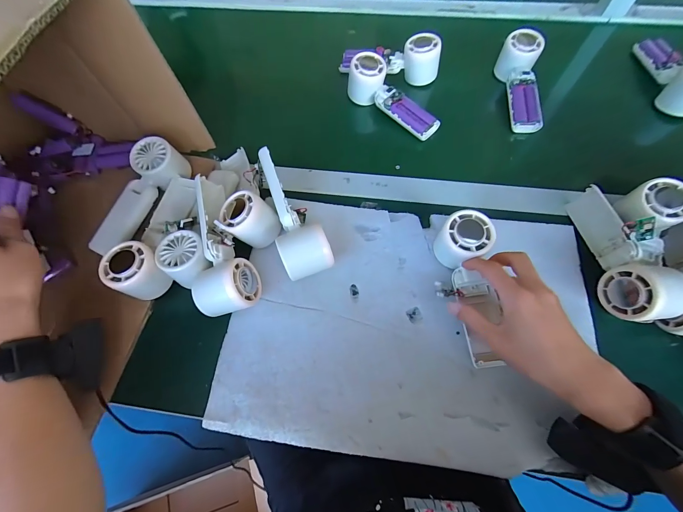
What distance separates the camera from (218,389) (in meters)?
0.329

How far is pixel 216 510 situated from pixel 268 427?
0.855m

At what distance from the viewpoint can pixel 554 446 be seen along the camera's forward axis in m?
0.276

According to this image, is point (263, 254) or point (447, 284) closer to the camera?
point (447, 284)

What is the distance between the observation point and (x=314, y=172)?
1.473 feet

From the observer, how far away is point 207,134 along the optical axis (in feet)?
1.401

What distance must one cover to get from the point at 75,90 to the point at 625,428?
2.266 feet

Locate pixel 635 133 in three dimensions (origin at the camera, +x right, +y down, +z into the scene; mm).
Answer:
(518, -215, 534)

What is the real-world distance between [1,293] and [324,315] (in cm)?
29.6

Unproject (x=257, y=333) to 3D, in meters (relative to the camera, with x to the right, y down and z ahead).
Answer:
(-0.096, 0.089, 0.346)

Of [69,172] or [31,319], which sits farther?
[69,172]

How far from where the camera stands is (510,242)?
1.304ft

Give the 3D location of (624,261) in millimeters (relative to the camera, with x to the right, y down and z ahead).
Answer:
(306, 6, 327)

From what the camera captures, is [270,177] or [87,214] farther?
[87,214]

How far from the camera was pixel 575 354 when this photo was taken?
0.832ft

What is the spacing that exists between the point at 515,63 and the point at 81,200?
0.686 m

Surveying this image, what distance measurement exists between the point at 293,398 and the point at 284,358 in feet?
0.141

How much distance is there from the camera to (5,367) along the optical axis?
25.0 centimetres

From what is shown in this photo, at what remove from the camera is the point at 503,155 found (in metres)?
0.922

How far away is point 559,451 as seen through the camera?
0.273 metres

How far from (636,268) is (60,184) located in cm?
70.6

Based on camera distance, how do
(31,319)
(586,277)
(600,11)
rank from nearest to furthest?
1. (31,319)
2. (586,277)
3. (600,11)

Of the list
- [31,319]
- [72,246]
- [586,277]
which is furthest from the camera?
[72,246]
